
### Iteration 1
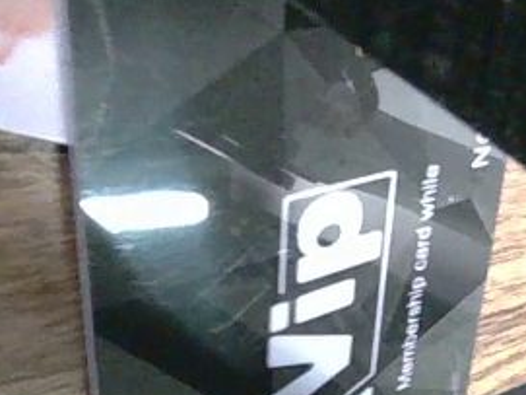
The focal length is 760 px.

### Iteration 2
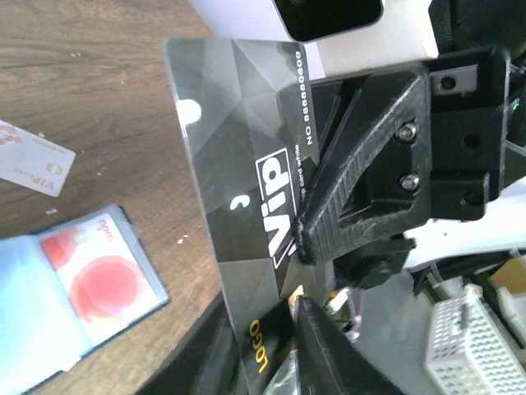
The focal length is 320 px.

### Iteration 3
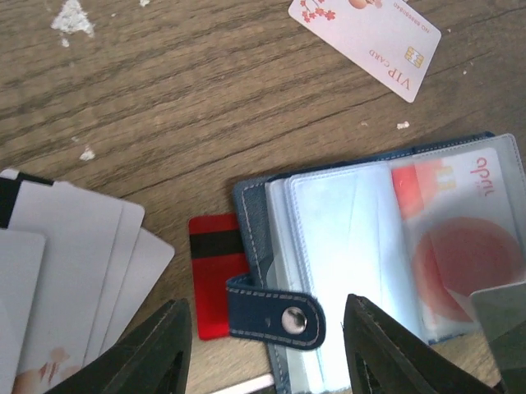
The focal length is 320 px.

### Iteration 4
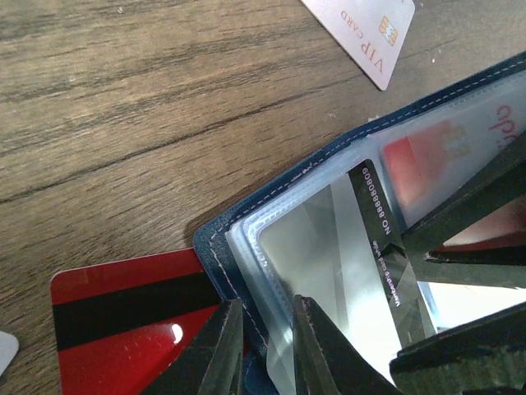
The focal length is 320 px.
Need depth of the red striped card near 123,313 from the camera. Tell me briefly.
The depth is 82mm.

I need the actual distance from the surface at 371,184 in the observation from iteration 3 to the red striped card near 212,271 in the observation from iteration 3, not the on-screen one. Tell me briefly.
It's about 83mm.

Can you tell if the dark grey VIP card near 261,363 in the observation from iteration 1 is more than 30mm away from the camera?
yes

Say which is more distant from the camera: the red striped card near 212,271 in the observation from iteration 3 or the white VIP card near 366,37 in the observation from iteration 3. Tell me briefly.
The white VIP card is further.

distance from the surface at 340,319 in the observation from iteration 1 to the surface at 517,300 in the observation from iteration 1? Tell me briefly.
Close to 36mm.

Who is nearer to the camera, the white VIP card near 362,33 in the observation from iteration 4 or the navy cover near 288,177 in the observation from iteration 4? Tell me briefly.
the navy cover

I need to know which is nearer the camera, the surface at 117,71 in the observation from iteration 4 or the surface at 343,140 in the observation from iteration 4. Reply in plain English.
The surface at 117,71 in the observation from iteration 4, it seems.

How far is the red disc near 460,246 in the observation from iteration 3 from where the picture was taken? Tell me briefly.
Roughly 161mm.

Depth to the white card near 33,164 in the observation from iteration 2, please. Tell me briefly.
About 274mm.

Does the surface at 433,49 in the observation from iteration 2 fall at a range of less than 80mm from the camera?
no

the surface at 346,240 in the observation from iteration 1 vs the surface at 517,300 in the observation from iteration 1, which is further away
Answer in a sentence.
The surface at 517,300 in the observation from iteration 1 sits farther back.

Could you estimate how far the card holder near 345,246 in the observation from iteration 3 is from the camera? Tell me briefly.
It's about 145mm away.

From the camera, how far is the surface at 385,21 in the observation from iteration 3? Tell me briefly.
182mm or so.

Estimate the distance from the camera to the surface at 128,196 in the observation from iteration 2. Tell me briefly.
Depth: 326mm.

